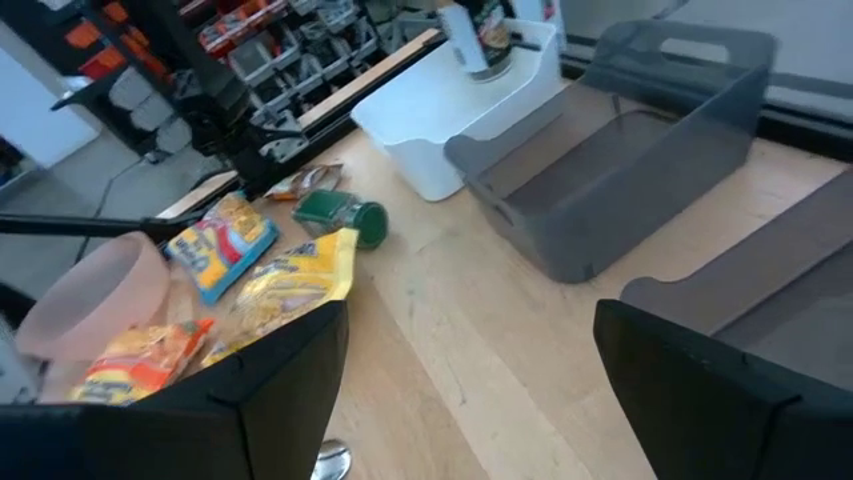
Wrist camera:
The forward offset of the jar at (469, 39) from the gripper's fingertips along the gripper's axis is 0.372 m.
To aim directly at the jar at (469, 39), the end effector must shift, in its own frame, up.
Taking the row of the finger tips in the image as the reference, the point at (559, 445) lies below it.
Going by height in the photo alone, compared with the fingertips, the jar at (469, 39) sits higher.
